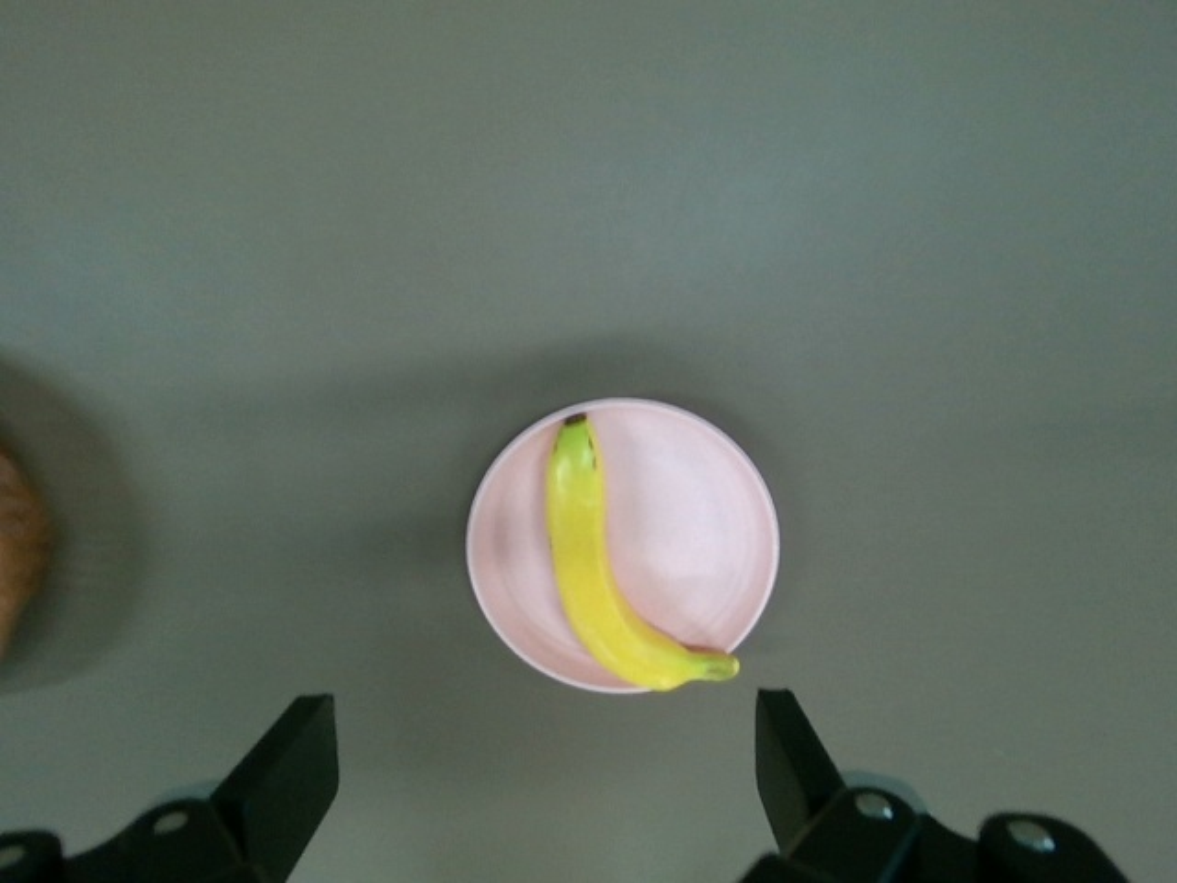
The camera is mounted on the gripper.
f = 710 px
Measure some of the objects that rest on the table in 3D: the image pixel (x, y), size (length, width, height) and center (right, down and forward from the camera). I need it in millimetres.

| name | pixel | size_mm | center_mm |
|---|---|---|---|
| pink plate | [694, 532] | [195, 186, 20] | [21, 66, 462] |

